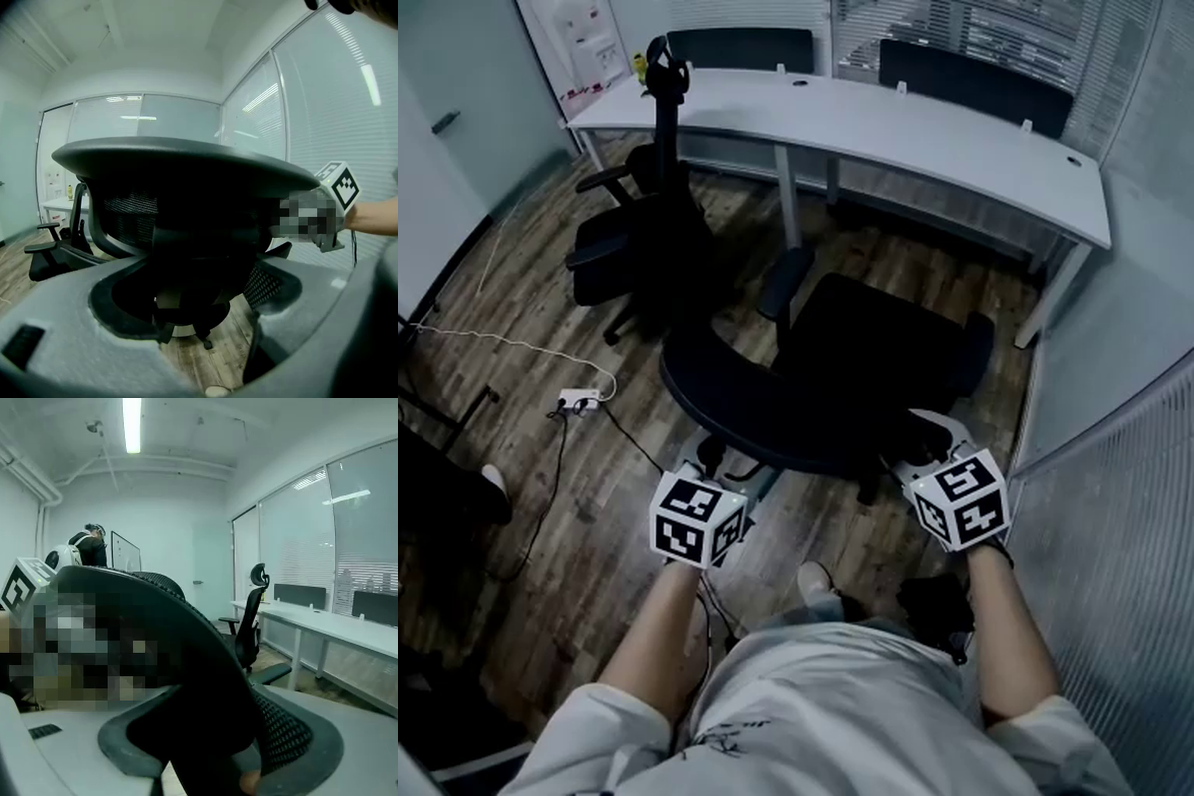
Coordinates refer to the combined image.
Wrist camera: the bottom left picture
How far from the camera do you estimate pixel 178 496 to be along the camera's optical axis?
304.5 centimetres

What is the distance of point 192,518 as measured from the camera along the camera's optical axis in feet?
10.37

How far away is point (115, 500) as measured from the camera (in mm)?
2780

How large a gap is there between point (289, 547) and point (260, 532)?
0.68m

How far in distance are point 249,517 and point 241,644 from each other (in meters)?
2.41

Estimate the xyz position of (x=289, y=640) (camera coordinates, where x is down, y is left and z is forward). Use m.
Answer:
(0.603, -1.262, 1.882)

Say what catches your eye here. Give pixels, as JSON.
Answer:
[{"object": "mesh", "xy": [281, 736]}]

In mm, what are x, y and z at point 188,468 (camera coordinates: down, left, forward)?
(-2739, 294, 2792)

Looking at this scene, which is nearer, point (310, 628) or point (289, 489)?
point (310, 628)

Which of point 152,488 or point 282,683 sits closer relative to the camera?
point 282,683

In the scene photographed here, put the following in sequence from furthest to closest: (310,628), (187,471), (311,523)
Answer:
1. (187,471)
2. (311,523)
3. (310,628)

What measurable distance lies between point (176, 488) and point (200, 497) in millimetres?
556

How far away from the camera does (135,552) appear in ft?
8.79

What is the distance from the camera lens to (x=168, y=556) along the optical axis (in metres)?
3.16

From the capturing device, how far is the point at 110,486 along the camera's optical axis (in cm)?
271.5

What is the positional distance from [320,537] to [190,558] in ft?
7.99

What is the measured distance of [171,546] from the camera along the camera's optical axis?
315.0 cm

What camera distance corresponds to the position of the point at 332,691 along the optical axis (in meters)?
1.07
